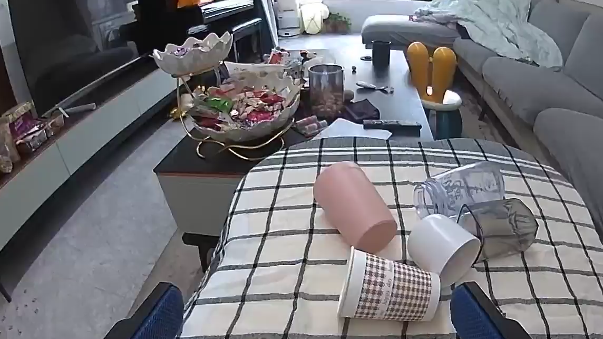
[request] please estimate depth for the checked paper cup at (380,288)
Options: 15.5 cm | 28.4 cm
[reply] 28.4 cm
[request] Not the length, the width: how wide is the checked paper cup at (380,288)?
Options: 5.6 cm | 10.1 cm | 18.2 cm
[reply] 5.6 cm
